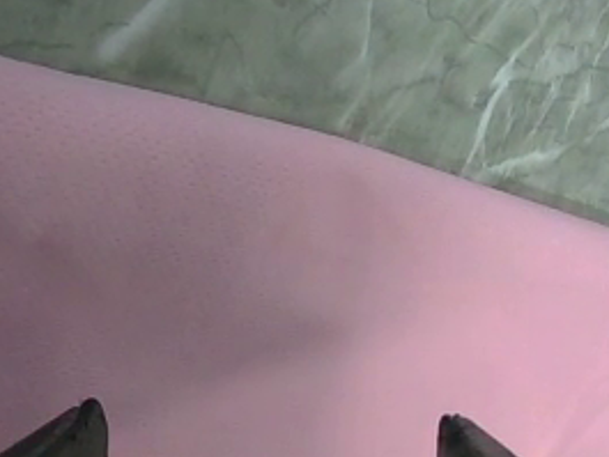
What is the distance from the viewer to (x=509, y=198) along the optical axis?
202mm

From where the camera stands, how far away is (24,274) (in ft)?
0.484

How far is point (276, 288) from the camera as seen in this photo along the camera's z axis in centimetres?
17.4

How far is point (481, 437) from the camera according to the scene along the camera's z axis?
0.423ft

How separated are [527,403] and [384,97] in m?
0.093

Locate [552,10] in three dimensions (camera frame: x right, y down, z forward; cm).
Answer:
(5.2, -4.5, 19.2)

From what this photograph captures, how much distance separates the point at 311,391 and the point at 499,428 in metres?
0.061

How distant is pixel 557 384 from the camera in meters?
0.228

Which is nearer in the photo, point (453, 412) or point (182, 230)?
point (182, 230)

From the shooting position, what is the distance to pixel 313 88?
6.64 inches

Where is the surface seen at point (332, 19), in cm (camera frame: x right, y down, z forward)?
(0.5, -3.7, 16.6)

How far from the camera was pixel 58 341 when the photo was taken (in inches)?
6.09

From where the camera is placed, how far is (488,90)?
0.190 m

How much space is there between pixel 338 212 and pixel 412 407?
0.179 ft

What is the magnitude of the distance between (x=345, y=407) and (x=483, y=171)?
5.9 cm

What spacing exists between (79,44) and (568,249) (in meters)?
0.126

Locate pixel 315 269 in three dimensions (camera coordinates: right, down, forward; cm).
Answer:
(0.2, 0.8, 17.8)

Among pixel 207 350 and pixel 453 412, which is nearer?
pixel 207 350

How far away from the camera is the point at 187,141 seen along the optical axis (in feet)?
0.515

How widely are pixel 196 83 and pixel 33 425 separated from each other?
0.067 metres
